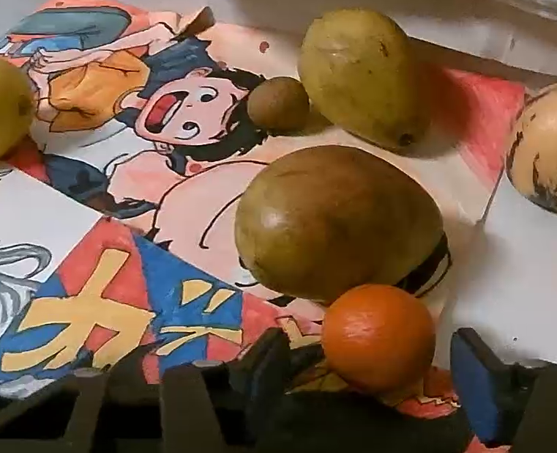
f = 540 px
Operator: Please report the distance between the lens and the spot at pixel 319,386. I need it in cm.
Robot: 16.6cm from the camera.
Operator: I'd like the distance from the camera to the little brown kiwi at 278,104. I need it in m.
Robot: 0.255m, roughly.
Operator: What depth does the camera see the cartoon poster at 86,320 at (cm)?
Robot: I'd say 19.3cm.
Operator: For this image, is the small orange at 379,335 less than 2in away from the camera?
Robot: nope
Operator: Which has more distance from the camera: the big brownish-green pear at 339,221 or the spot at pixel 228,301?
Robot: The spot at pixel 228,301 is further away.
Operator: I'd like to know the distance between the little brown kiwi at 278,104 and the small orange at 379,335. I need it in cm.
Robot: Around 14.1cm.
